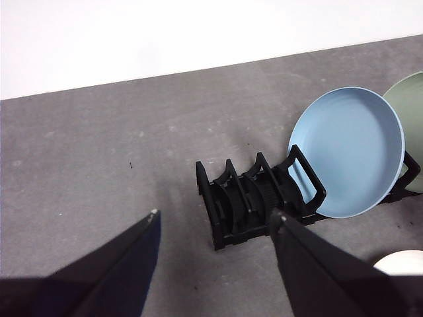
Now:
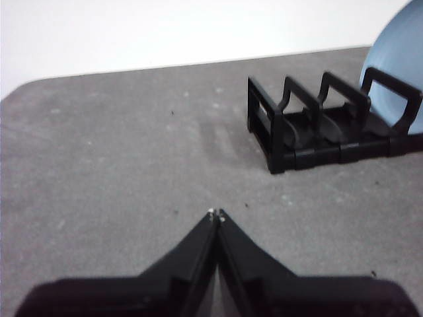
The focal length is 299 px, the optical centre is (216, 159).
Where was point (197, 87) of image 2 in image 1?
[151, 121]
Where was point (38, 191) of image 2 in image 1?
hidden
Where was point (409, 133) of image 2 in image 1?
[316, 211]
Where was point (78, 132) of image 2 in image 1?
[46, 197]
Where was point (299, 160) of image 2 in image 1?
[236, 238]
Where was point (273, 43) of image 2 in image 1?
[223, 54]
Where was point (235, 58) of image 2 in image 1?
[186, 69]
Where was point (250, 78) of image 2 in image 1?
[196, 163]
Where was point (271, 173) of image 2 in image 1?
[215, 249]
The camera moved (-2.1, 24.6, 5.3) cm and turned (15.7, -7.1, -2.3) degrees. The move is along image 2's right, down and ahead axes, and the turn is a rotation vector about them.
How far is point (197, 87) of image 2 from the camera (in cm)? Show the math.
In image 1: (151, 121)
Lens distortion: small
Without the rotation = (151, 121) rotated by (-15.7, 7.1, 2.3) degrees = (189, 202)
Parallax in y = 202 - 87 = 115 px
Pixels from centre = 202 - 159 = 43 px
Depth = (focal length * move down - pixels from centre * move ahead) / parallax = (299 * 24.6 - 43 * 5.3) / 115 = (7355.4 - 227.9) / 115 = 7127.5 / 115 = 62.0 cm
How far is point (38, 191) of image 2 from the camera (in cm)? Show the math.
In image 1: hidden, so can't triangulate
Depth: about 35.2 cm
